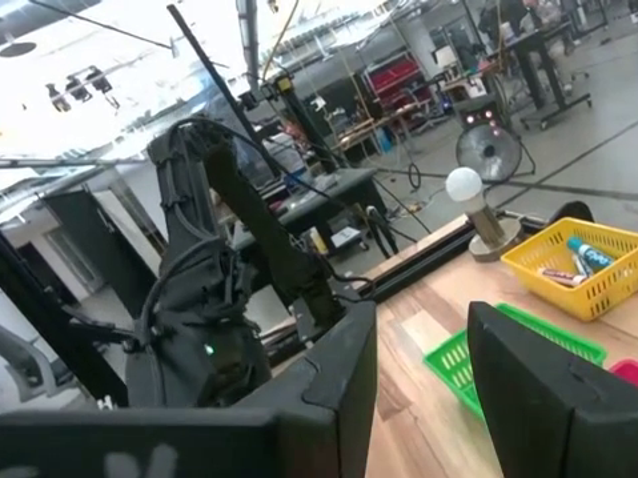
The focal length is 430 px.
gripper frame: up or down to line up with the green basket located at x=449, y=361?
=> down
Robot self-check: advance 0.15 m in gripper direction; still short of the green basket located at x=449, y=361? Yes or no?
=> yes
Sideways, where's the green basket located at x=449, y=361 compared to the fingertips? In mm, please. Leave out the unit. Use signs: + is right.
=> +62
